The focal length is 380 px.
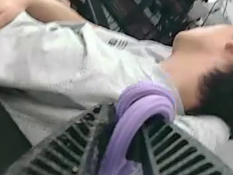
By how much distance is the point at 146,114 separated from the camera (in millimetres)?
122

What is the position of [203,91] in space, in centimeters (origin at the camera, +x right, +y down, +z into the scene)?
(16.7, 0.9, 71.7)

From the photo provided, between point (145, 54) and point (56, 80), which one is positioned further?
point (145, 54)

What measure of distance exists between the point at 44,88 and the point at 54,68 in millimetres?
35

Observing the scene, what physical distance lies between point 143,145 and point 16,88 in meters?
0.51

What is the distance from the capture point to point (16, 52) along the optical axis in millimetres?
618

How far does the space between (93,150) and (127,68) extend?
0.54 meters

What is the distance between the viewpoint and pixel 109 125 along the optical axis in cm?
12.2

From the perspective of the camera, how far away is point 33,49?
61.3 cm

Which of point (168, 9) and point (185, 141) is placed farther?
point (168, 9)

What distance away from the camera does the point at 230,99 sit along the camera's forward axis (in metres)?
0.71

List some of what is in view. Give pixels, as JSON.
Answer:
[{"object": "pouch", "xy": [139, 99]}]

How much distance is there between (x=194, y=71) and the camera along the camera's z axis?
28.77 inches

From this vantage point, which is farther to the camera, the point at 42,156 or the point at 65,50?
the point at 65,50

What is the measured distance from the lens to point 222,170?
9.6 cm

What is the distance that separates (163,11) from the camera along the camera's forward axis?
1.42 m

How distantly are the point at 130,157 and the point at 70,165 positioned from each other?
3.1cm

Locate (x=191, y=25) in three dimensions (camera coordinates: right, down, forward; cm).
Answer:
(29.1, -23.9, 142.3)
